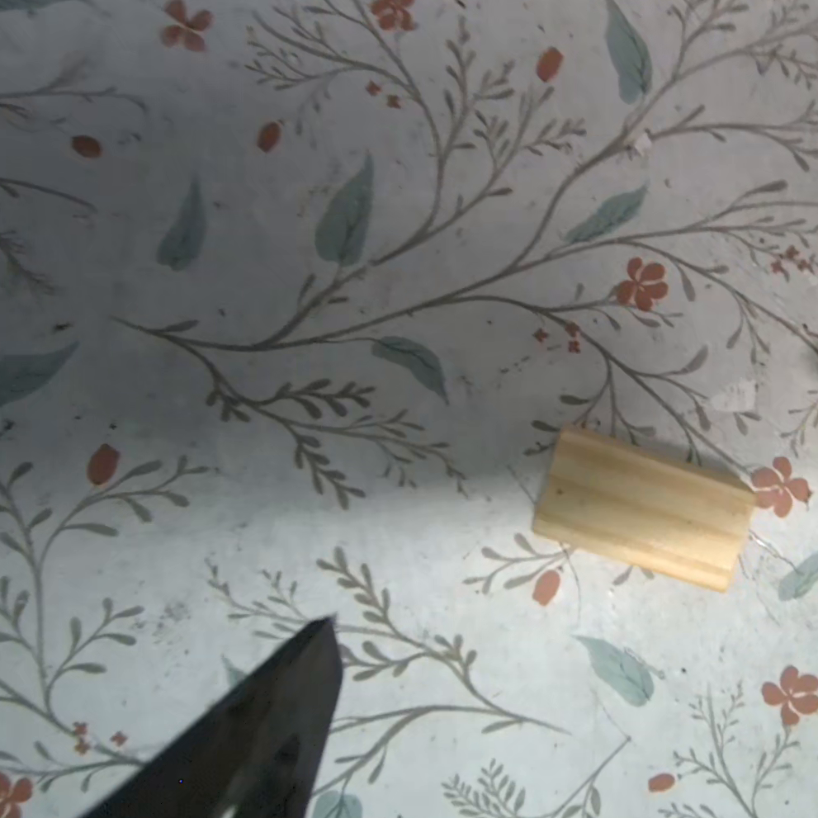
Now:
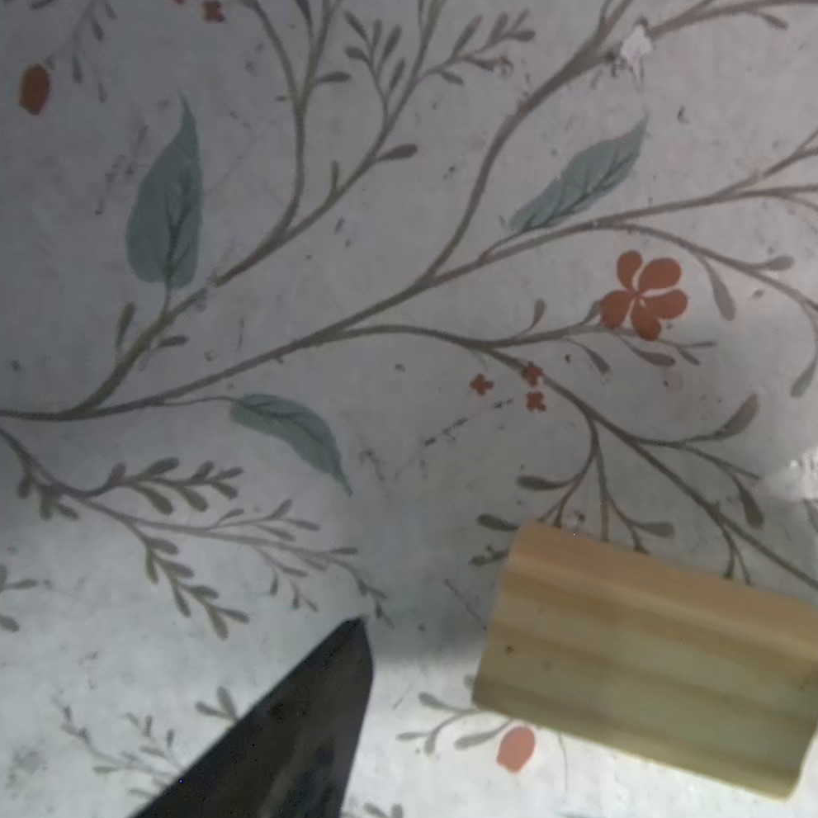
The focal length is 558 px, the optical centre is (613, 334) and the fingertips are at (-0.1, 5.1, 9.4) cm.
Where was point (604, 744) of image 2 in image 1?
[613, 562]
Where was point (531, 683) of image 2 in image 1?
[571, 515]
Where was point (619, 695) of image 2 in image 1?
[626, 521]
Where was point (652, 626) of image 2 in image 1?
[647, 477]
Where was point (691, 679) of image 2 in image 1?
[669, 511]
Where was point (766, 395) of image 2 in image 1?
[712, 347]
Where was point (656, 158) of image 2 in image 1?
[652, 205]
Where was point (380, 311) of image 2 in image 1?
[479, 286]
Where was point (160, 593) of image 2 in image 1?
[303, 475]
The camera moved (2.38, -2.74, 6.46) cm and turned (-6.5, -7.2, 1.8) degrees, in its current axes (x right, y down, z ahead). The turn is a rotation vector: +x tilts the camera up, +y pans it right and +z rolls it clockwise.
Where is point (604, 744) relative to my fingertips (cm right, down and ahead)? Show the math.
Same point in image 1: (613, 562)
Lens distortion: small
Without the rotation = (613, 562) rotated by (6.5, 7.2, -1.8) degrees = (688, 491)
Disparity in y = 491 - 744 = -253 px
Pixels from centre = 491 - 334 = 157 px
Depth = (focal length * move down - pixels from centre * move ahead) / disparity = (558 * (-2.74) - 157 * 6.46) / (-253) = (-1528.92 - 1014.22) / (-253) = -2543.14 / (-253) = 10.1 cm
Right of the camera ≈ -0.2 cm
Down from the camera ≈ 7.0 cm
From the fingertips = (right, down, depth) - fingertips = (-0.2, 7.0, 10.1) - (-0.1, 5.1, 9.4) = (-0.1, 1.9, 0.7) cm
Between the fingers? no
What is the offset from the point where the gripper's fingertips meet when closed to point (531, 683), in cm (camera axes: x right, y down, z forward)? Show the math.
Same point in image 1: (571, 515)
Lens distortion: small
Without the rotation = (571, 515) rotated by (6.5, 7.2, -1.8) degrees = (646, 447)
Disparity in y = 447 - 683 = -236 px
Pixels from centre = 447 - 334 = 113 px
Depth = (focal length * move down - pixels from centre * move ahead) / disparity = (558 * (-2.74) - 113 * 6.46) / (-236) = (-1528.92 - 729.98) / (-236) = -2258.9 / (-236) = 9.6 cm
Right of the camera ≈ -1.4 cm
Down from the camera ≈ 5.6 cm
From the fingertips = (right, down, depth) - fingertips = (-1.4, 5.6, 9.6) - (-0.1, 5.1, 9.4) = (-1.3, 0.5, 0.2) cm
Between the fingers? yes
